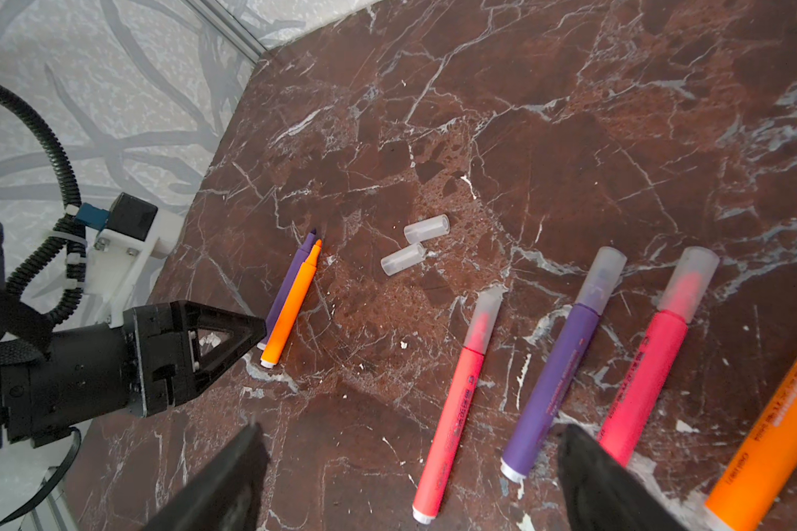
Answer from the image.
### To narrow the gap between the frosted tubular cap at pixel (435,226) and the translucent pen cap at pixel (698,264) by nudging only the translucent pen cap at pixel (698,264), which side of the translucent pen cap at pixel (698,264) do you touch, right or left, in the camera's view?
right

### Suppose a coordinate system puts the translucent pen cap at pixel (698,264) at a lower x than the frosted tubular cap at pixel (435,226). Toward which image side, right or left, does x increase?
left

